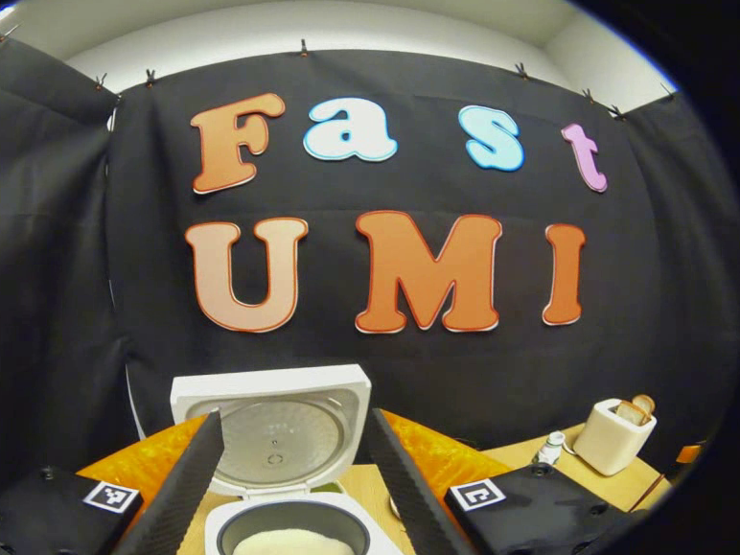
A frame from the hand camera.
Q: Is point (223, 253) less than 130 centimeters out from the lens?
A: yep
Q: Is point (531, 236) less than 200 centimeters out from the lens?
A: yep
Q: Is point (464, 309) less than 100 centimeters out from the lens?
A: yep
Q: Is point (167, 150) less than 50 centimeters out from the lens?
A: nope
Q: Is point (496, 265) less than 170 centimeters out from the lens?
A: yep
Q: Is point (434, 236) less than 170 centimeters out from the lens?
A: yep
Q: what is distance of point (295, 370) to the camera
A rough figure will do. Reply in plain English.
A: About 33 centimeters from the camera.
